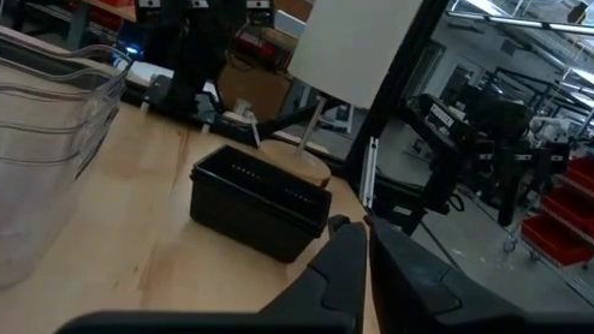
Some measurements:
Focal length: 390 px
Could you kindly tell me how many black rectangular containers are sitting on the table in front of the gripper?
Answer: There is one black rectangular container on the table.
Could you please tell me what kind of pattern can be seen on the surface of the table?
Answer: The table's surface has a light wood grain pattern.
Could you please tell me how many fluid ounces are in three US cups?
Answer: 24 fluid ounces
Check: the spot at pixel (164, 136) nearer than 400 mm to camera? True or false?
Answer: false
Camera-to-spot at pixel (267, 233) range in millimetres? Roughly is fine. Leave out the unit.
Answer: 444
What's the distance from my viewpoint to the spot at (262, 201) in millimetres? Roughly is fine. Leave out the unit.
Answer: 429
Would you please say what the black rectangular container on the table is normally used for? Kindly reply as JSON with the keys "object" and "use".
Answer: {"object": "black rectangular container", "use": "holding or storing small items"}
Which is at less depth: the spot at pixel (558, 69) or the spot at pixel (303, 153)?
Answer: spot at pixel (303, 153)
